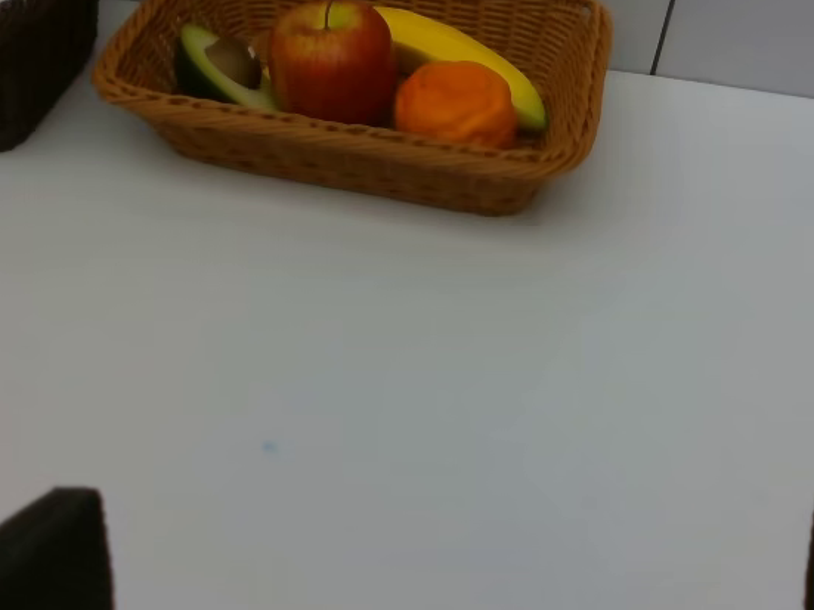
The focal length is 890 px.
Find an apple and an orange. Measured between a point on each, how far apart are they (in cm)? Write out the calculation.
Apple: at (334, 68), depth ≈ 52.6 cm
Orange: at (458, 101), depth ≈ 52.5 cm
Gap in the image plane ≈ 7.6 cm
Depth gap = 52.6 - 52.5 = 0.1 cm
Total distance = √(gap in the image plane² + depth gap²) = √(7.6² + 0.1²) = 7.6 cm
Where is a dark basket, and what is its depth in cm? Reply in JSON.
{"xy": [28, 46], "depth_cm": 53.6}
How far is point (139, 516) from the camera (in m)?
0.410
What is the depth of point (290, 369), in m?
0.471
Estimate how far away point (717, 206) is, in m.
0.580
